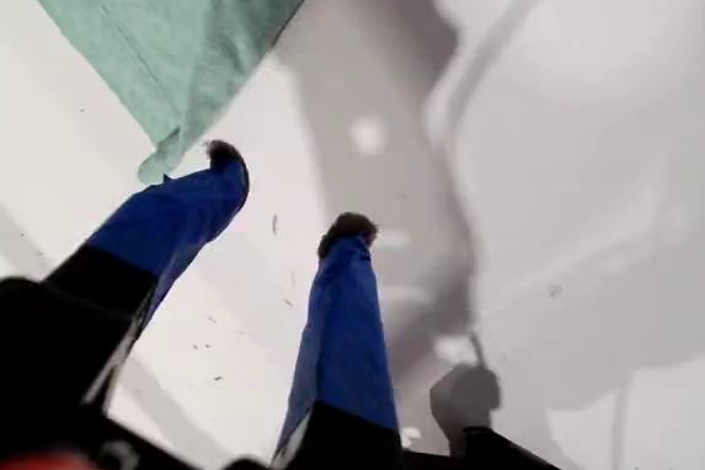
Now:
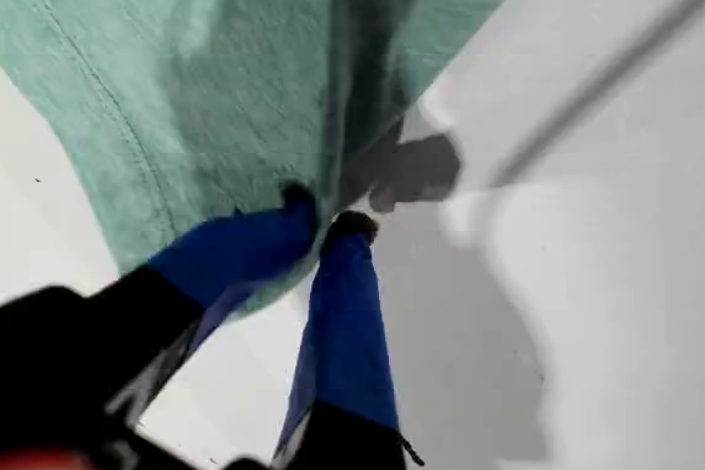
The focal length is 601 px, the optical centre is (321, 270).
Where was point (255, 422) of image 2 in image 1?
[249, 275]
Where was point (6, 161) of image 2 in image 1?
[64, 74]
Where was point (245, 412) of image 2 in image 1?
[241, 266]
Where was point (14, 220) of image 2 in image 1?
[67, 124]
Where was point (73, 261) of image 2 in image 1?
[110, 153]
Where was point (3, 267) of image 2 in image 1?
[56, 168]
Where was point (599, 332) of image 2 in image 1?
[470, 137]
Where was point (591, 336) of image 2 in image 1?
[466, 141]
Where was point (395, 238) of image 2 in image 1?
[334, 88]
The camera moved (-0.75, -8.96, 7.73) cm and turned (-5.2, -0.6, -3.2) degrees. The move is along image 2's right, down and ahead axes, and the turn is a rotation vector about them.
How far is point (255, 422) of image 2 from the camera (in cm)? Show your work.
Same point in image 1: (249, 275)
Lens distortion: small
Without the rotation = (249, 275) rotated by (5.2, 0.6, 3.2) degrees = (256, 217)
Parallax in y = 217 - 422 = -205 px
Pixels from centre = 217 - 270 = -53 px
Depth = (focal length · move down - pixels from centre · move ahead) / parallax = (601 · (-8.96) - (-53) · 7.73) / (-205) = (-5384.96 - (-409.69)) / (-205) = -4975.27 / (-205) = 24.3 cm
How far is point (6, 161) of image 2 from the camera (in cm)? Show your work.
Same point in image 1: (64, 74)
Lens distortion: small
Without the rotation = (64, 74) rotated by (5.2, 0.6, 3.2) degrees = (76, -2)
Parallax in y = -2 - 161 = -163 px
Pixels from centre = -2 - 270 = -272 px
Depth = (focal length · move down - pixels from centre · move ahead) / parallax = (601 · (-8.96) - (-272) · 7.73) / (-163) = (-5384.96 - (-2102.56)) / (-163) = -3282.4 / (-163) = 20.1 cm
